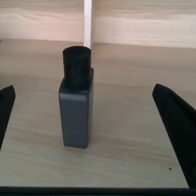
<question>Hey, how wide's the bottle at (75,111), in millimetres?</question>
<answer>Approx. 38 millimetres</answer>
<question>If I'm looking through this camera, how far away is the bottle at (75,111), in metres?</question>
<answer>Approx. 0.212 metres</answer>
